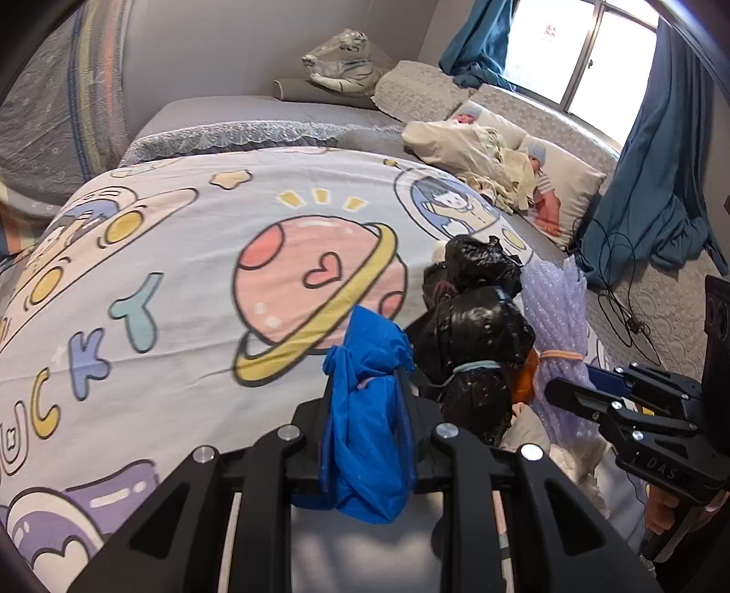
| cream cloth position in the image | (x=474, y=155) |
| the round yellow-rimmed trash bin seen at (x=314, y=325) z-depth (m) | no round yellow-rimmed trash bin in this image |
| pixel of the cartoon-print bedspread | (x=182, y=273) |
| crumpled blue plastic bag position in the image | (x=365, y=410) |
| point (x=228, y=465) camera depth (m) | 0.067 |
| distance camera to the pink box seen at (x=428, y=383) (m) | not in this picture |
